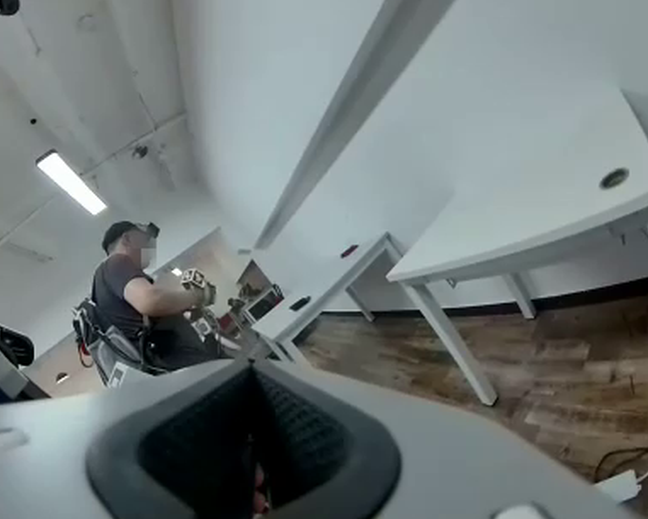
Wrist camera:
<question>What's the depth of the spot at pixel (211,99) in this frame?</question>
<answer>1.796 metres</answer>
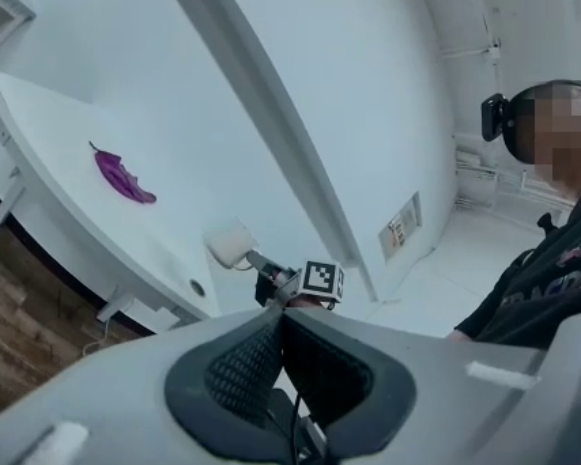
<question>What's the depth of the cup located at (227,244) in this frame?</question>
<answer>0.429 metres</answer>
